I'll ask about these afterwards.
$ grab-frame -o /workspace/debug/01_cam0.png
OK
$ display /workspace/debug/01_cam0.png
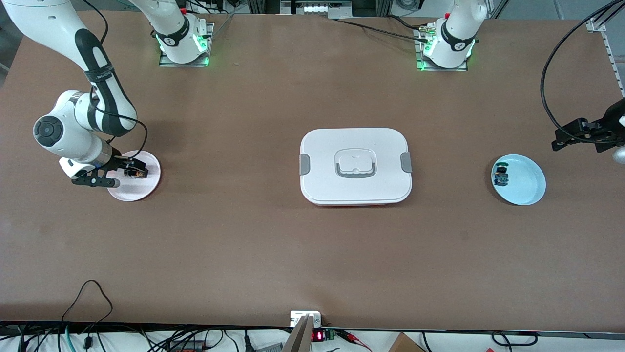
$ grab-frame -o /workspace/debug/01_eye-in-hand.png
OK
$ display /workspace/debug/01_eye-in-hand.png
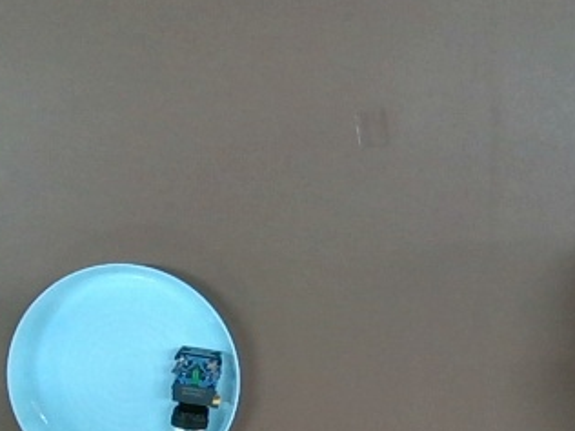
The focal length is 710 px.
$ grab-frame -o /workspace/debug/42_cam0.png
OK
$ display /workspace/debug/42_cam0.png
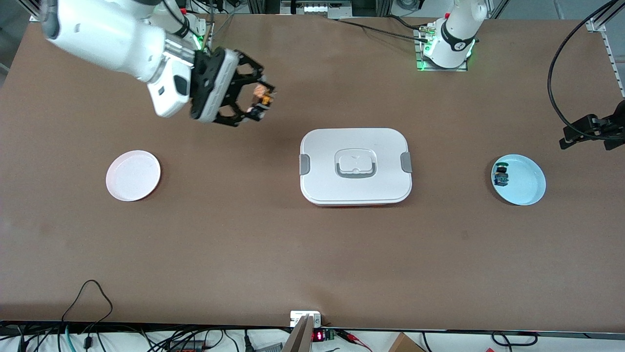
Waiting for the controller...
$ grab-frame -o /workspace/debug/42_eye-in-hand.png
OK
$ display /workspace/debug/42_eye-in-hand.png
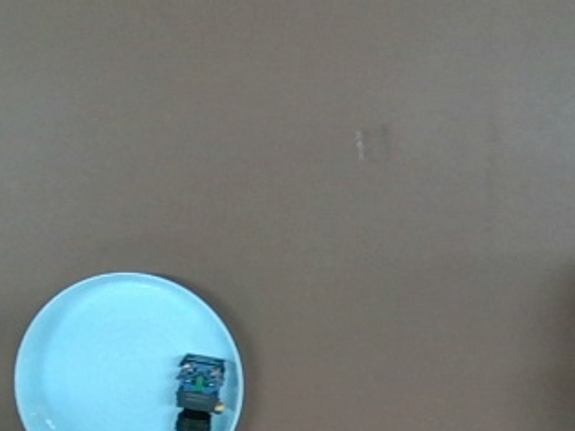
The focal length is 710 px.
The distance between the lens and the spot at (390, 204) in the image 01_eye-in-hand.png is 559 mm.
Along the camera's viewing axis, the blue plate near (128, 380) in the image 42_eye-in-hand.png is 580 mm out.
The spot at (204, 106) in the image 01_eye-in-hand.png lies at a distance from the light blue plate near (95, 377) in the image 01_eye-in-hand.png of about 235 mm.
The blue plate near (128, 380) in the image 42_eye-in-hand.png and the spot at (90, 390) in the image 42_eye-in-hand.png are 33 mm apart.
